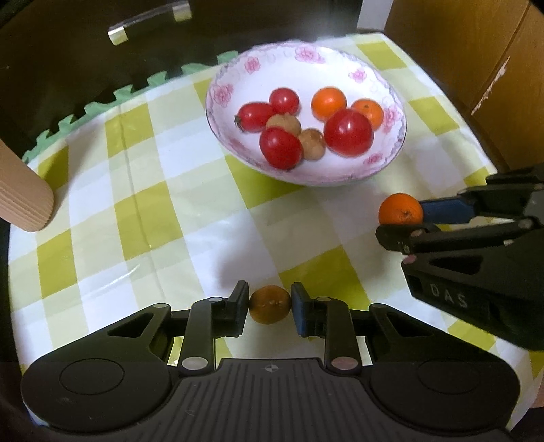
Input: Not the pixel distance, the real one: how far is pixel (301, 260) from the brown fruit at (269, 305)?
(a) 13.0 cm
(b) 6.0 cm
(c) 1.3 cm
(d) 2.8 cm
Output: b
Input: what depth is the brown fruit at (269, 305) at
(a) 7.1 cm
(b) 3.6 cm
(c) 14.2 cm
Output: c
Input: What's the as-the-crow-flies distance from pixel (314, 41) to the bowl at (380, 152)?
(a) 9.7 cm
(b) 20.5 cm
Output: b
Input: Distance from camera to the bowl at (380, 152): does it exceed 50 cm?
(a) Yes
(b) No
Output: b
